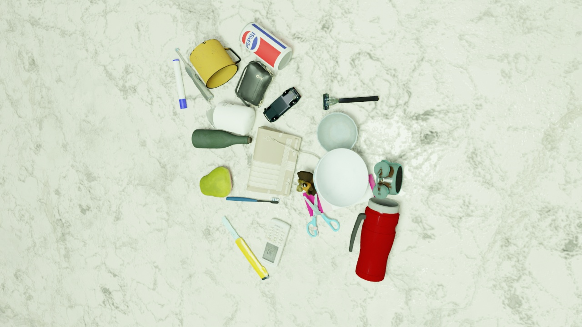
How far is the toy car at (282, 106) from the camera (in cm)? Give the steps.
Edge pixels: (266, 118), (297, 91)
Physical size ≈ 11.0 cm
Size in pixels = sqrt((297 - 266)^2 + (118 - 91)^2) = 41 px
Focal length ≈ 420 px
Depth = focal length * physical size / size in pixels = 420 * 11.0 / 41 = 112.7 cm
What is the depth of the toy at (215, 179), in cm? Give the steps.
Edge pixels: (199, 182), (232, 182)
Physical size ≈ 9.5 cm
Size in pixels = 232 - 199 = 33 px
Depth = focal length * physical size / size in pixels = 420 * 9.5 / 33 = 120.9 cm
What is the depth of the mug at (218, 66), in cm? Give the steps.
Edge pixels: (202, 42), (228, 81)
Physical size ≈ 12.6 cm
Size in pixels = sqrt((228 - 202)^2 + (81 - 42)^2) = 47 px
Depth = focal length * physical size / size in pixels = 420 * 12.6 / 47 = 112.6 cm
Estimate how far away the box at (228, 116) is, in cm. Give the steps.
Edge pixels: (206, 112), (254, 122)
Physical size ≈ 13.5 cm
Size in pixels = sqrt((254 - 206)^2 + (122 - 112)^2) = 49 px
Depth = focal length * physical size / size in pixels = 420 * 13.5 / 49 = 115.7 cm
